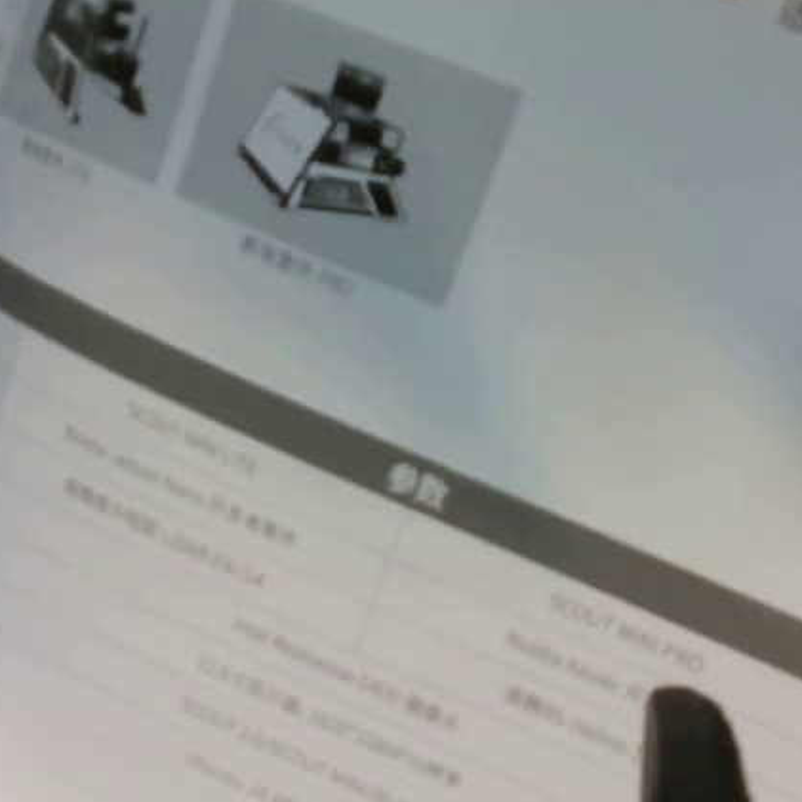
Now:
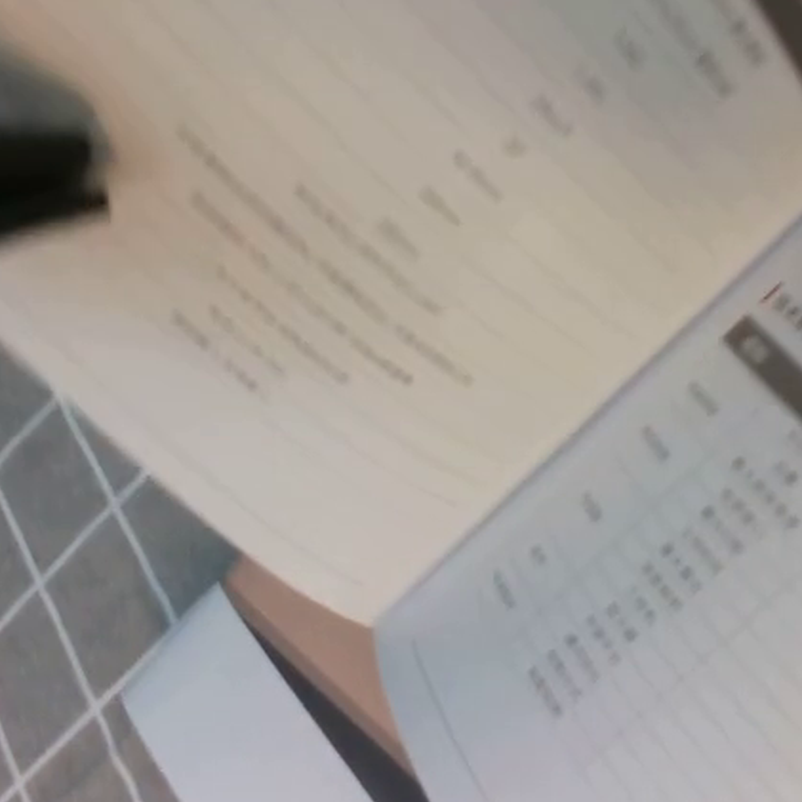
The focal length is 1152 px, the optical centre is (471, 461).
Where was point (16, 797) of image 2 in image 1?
out of view
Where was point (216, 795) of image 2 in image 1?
out of view
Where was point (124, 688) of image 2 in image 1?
out of view
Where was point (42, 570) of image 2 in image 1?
out of view
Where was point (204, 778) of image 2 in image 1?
out of view
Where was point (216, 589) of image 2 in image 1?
out of view
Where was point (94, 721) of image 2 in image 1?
out of view
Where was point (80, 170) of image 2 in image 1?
out of view
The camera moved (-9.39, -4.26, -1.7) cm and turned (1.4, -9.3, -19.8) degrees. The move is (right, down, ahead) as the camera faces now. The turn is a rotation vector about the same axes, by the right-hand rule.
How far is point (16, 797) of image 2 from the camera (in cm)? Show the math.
In image 1: out of view, so can't triangulate
Depth ≈ 35.8 cm
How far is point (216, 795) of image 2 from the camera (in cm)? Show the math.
In image 1: out of view, so can't triangulate
Depth ≈ 30.4 cm
